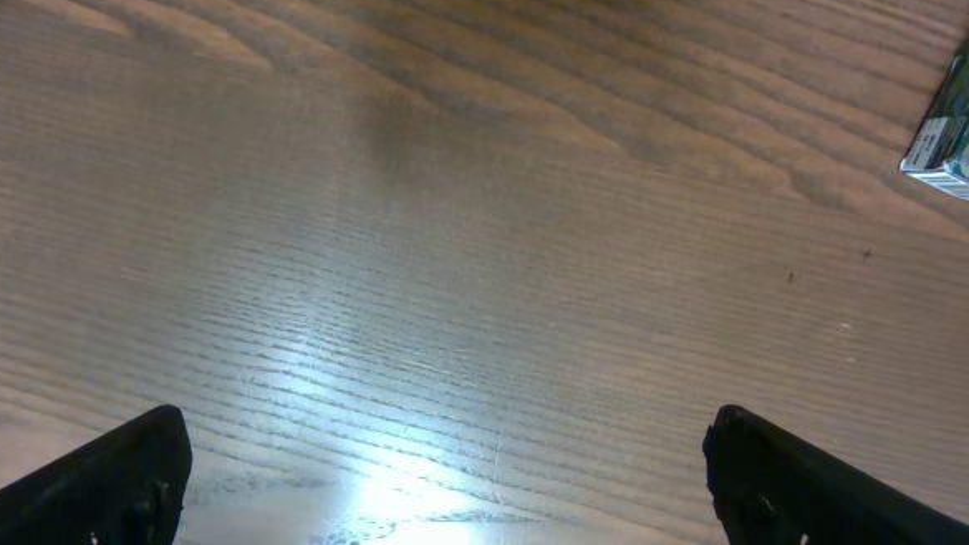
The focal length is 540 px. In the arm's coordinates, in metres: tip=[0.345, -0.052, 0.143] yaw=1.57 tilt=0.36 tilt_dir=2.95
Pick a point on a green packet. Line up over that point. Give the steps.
Green packet: at (933, 163)
Going straight down, the gripper lands at: (417, 286)
Error right in the image ≈ 0.232 m
Error up in the image ≈ 0.060 m
Image right, in the arm's axes = (cos(yaw), sin(yaw)) = (cos(1.57), sin(1.57)) = (0.001, 1.000)
Image up, in the arm's axes = (-sin(yaw), cos(yaw)) = (-1.000, 0.001)
Move = error right * image right + error up * image up = 0.232 * (0.001, 1.000) + 0.060 * (-1.000, 0.001) = (-0.060, 0.232) m
New position = tip + move = (0.345, -0.052) + (-0.060, 0.232) = (0.285, 0.180) m
Distance to move = sqrt((-0.060)^2 + 0.232^2) = 0.240 m
Lined up before moving (within 0.02 m)? 0.240 >= 0.02, so no
